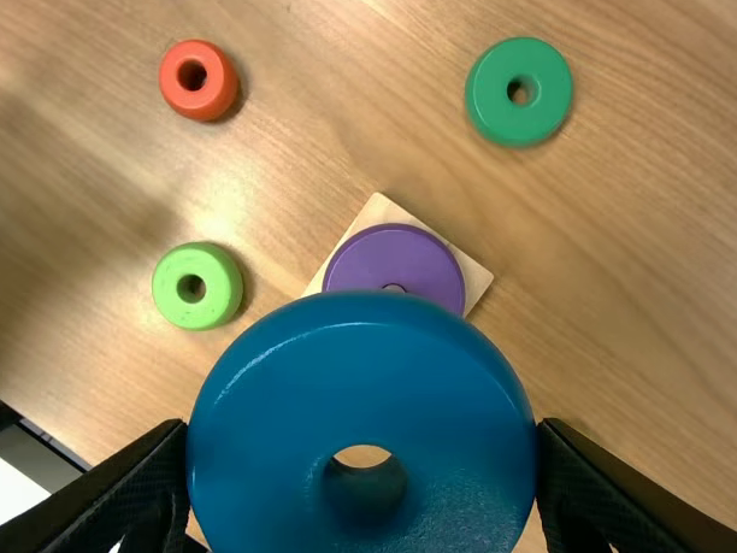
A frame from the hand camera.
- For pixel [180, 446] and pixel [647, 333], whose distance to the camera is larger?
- Pixel [647, 333]
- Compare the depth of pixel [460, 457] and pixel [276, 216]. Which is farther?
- Pixel [276, 216]
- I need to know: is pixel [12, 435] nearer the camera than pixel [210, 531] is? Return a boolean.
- False
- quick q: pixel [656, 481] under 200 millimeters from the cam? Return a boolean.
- False
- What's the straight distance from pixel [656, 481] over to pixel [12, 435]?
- 440 millimeters
